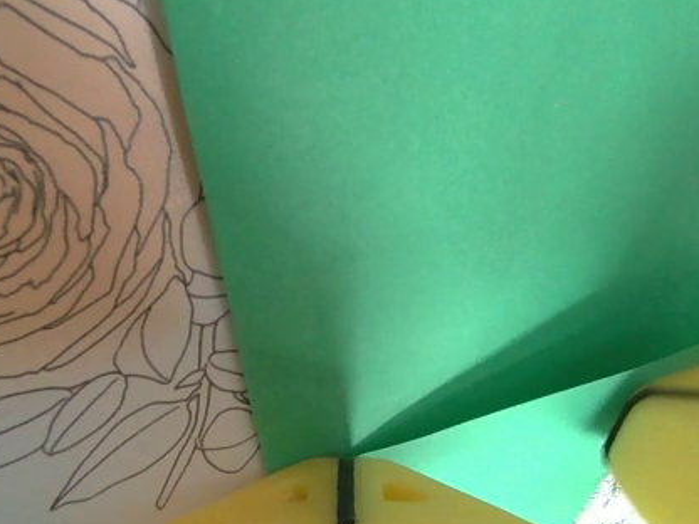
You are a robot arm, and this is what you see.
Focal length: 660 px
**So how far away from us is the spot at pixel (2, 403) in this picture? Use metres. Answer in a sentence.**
Along the camera's viewing axis, the spot at pixel (2, 403) is 0.065 m out.

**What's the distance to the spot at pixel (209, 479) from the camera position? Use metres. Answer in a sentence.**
The z-distance from the camera to the spot at pixel (209, 479) is 0.082 m.

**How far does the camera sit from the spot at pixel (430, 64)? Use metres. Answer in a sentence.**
From where the picture was taken, the spot at pixel (430, 64) is about 0.078 m away.

